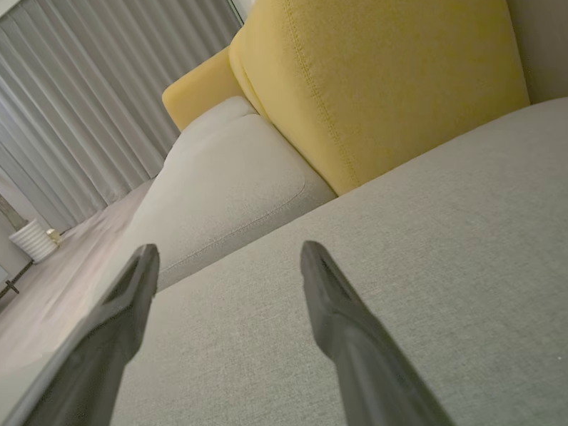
Query: Which is the far one, pixel (509, 4) or pixel (192, 67)?
Result: pixel (192, 67)
Query: Which has the lower depth value, pixel (3, 62) or pixel (377, 290)?
Result: pixel (377, 290)
Query: What distance is pixel (540, 273) from the camera at, in cm?
Result: 24.4 cm
